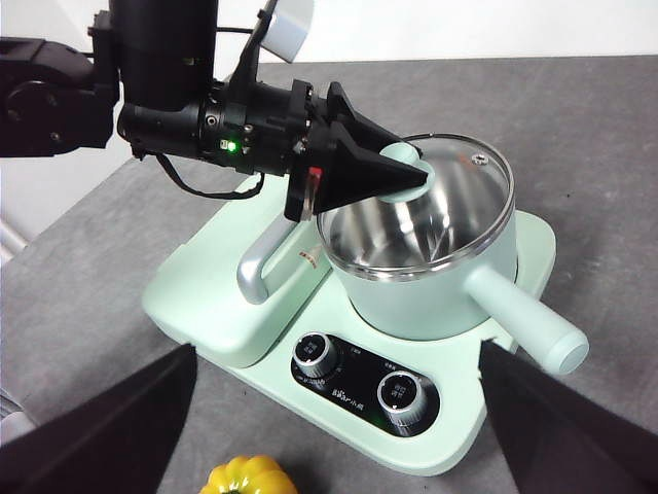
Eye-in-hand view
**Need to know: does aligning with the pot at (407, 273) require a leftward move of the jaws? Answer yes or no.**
No

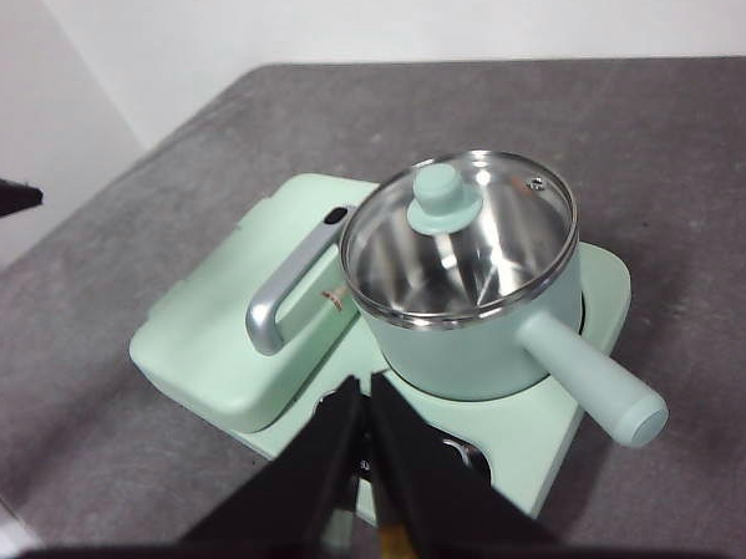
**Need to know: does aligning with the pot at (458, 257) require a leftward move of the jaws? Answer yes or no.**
No

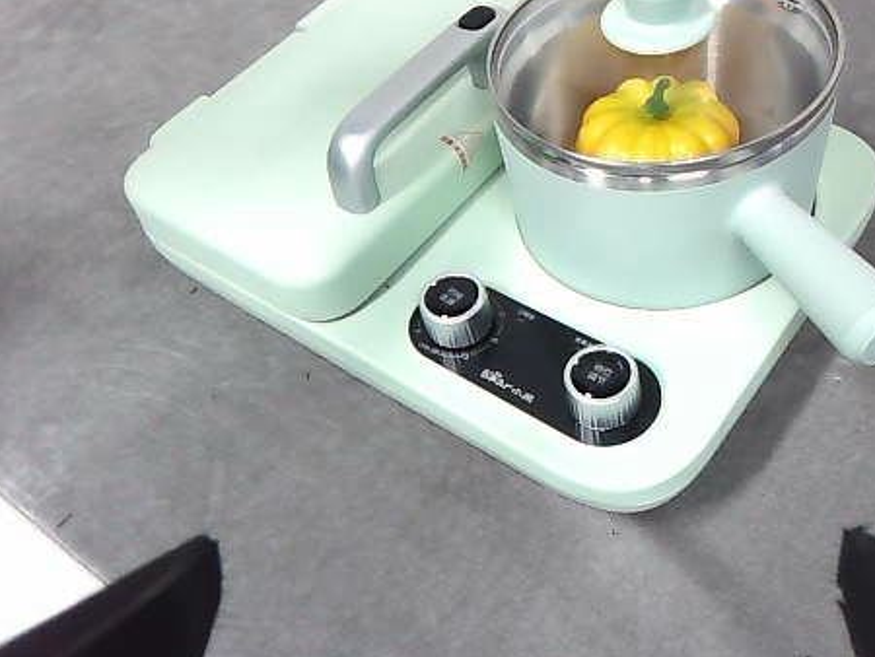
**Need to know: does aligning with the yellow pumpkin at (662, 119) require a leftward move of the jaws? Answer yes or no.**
No

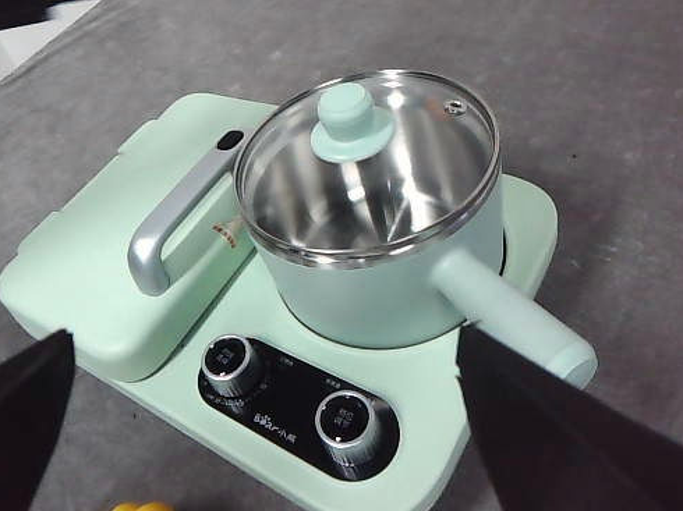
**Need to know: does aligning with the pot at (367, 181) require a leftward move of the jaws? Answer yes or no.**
No

